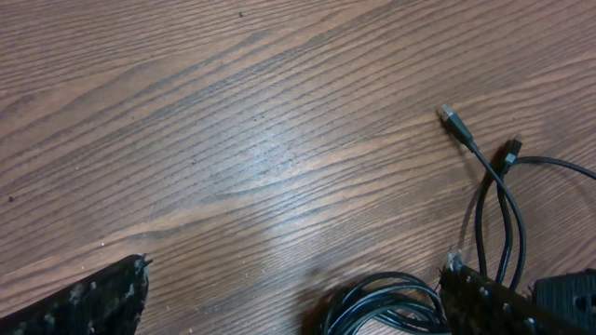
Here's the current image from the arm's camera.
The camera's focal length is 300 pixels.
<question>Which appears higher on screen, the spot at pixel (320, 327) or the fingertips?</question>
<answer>The fingertips.</answer>
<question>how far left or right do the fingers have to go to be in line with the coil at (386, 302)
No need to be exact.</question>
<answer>Right: 7 cm.</answer>
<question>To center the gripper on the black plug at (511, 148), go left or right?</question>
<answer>Right.</answer>
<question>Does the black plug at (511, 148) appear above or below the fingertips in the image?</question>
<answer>Above.</answer>
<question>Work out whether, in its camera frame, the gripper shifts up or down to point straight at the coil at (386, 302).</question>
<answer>Down.</answer>
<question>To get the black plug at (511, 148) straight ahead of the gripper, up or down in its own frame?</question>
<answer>Down.</answer>
